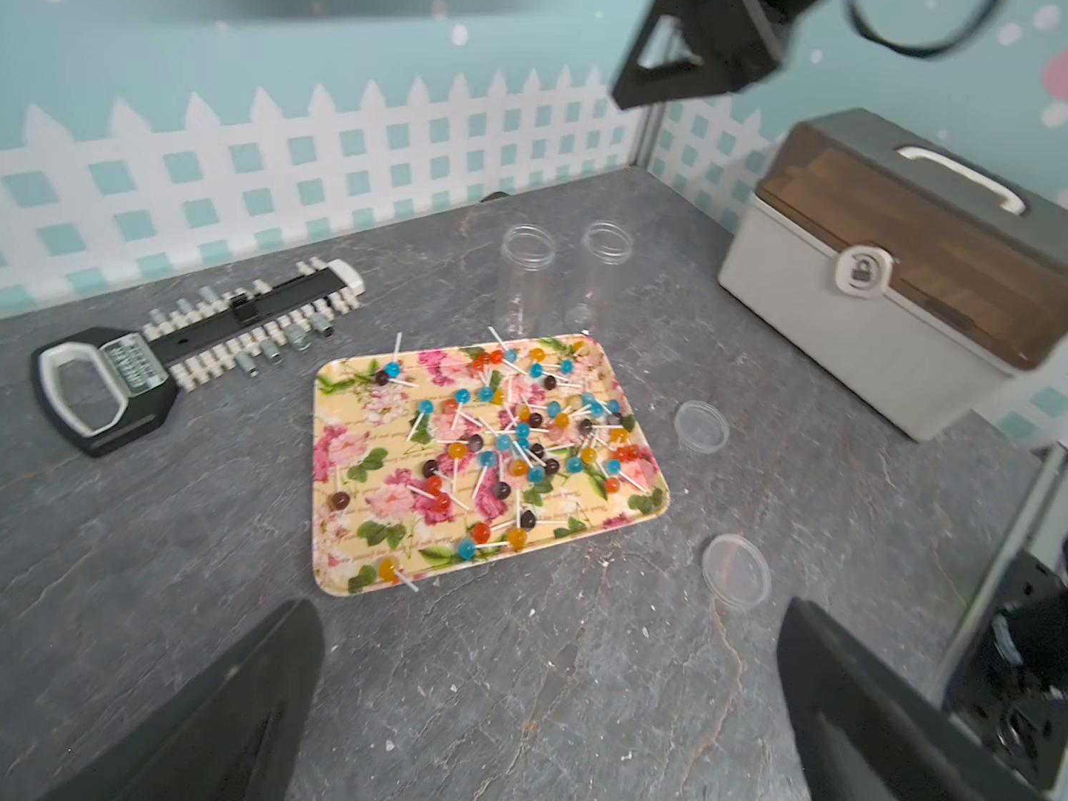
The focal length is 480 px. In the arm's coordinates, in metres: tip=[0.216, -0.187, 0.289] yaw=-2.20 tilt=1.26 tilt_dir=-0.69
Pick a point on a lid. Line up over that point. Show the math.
Lid: at (733, 562)
Going straight down, the gripper lands at: (463, 790)
Offset right in the picture ≈ 0.219 m
Offset up in the picture ≈ 0.144 m
Picture right, in the arm's axes = (cos(yaw), sin(yaw)) = (cos(-2.20), sin(-2.20)) = (-0.589, -0.808)
Picture up, in the arm's axes = (-sin(yaw), cos(yaw)) = (0.808, -0.589)
Move = offset right × picture right + offset up × picture up = 0.219 × (-0.589, -0.808) + 0.144 × (0.808, -0.589) = (-0.013, -0.262) m
Target = tip + move = (0.216, -0.187) + (-0.013, -0.262) = (0.203, -0.449) m
Length of the move = √((-0.013)² + (-0.262)²) = 0.262 m
Lined up already (within 0.02 m)? 0.262 ≥ 0.02, so no
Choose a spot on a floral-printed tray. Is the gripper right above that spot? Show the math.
Floral-printed tray: at (391, 523)
Going straight down, the gripper lands at: (463, 790)
Offset right in the picture ≈ -0.074 m
Offset up in the picture ≈ 0.154 m
Picture right, in the arm's axes = (cos(yaw), sin(yaw)) = (cos(-2.20), sin(-2.20)) = (-0.589, -0.808)
Picture up, in the arm's axes = (-sin(yaw), cos(yaw)) = (0.808, -0.589)
Move = offset right × picture right + offset up × picture up = -0.074 × (-0.589, -0.808) + 0.154 × (0.808, -0.589) = (0.168, -0.031) m
Target = tip + move = (0.216, -0.187) + (0.168, -0.031) = (0.384, -0.218) m
Length of the move = √(0.168² + (-0.031)²) = 0.171 m
Lined up (within 0.02 m)? 0.171 ≥ 0.02, so no
